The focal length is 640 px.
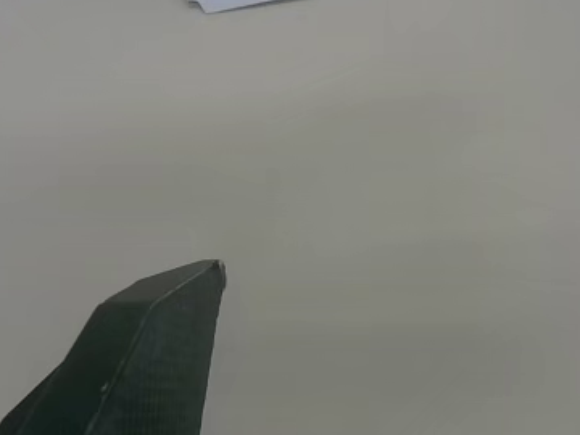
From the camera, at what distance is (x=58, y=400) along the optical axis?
0.064 meters

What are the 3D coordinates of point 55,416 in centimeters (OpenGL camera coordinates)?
(-2.2, -1.9, -6.3)

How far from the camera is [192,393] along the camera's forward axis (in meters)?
0.086

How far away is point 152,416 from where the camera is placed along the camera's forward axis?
0.072m

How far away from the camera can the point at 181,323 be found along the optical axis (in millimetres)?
84

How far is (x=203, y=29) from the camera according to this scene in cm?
20.1

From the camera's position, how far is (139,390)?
7.0cm

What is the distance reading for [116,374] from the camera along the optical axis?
6.6 cm

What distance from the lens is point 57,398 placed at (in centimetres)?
6.4

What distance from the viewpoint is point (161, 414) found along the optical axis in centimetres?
7.5
